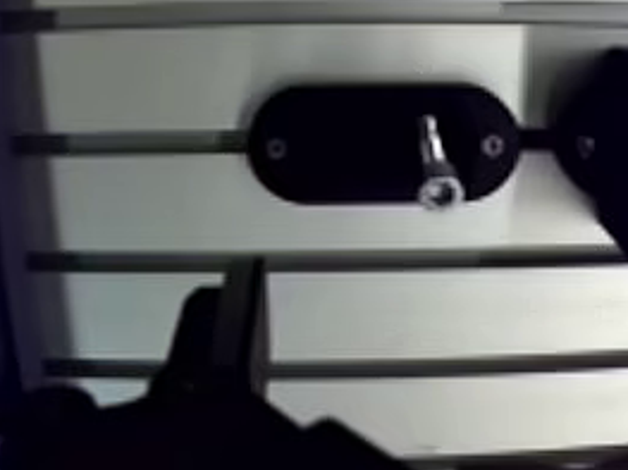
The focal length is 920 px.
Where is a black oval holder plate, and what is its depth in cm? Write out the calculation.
Position in the image: (335, 132)
Edges: (249, 144), (519, 144)
Span in pixels = 519 − 249 = 270 px
Physical span ≈ 10.3 cm
Distance = focal length × physical span / span in pixels = 920 × 10.3 / 270 = 35.1 cm
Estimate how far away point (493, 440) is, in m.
0.394
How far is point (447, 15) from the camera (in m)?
0.350
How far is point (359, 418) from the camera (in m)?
0.391
